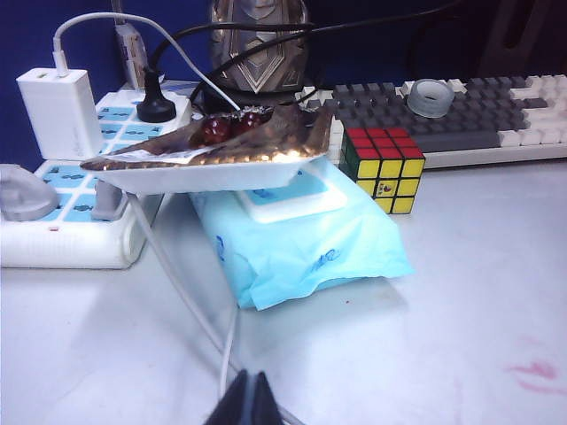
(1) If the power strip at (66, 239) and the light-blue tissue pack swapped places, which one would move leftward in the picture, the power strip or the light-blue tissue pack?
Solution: the light-blue tissue pack
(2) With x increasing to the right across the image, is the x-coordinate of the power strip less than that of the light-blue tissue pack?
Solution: yes
